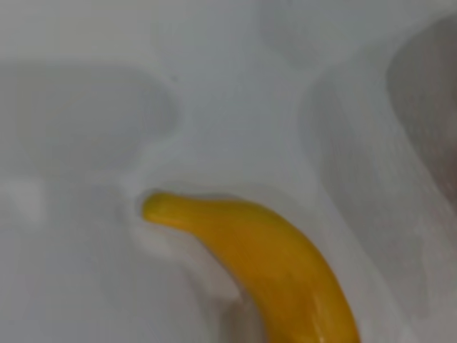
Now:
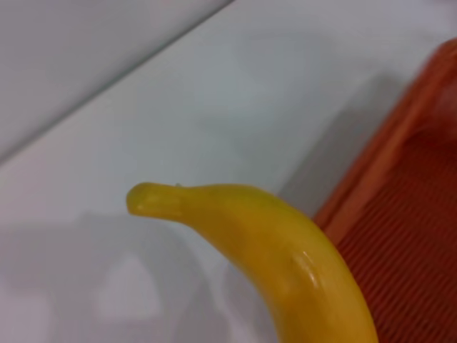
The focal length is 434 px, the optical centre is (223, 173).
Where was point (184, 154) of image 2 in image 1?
out of view
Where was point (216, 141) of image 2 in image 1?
out of view
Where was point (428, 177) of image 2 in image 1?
out of view
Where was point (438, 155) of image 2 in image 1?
out of view
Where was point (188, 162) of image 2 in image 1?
out of view
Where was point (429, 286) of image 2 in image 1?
out of view
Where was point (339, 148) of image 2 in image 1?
out of view
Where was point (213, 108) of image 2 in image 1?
out of view
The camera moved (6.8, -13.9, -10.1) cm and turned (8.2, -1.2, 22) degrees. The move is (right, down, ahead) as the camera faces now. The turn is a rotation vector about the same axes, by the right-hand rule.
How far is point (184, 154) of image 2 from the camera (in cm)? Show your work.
In image 1: out of view, so can't triangulate
Depth ≈ 41.3 cm
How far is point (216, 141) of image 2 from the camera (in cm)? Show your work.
In image 1: out of view, so can't triangulate
Depth ≈ 42.5 cm
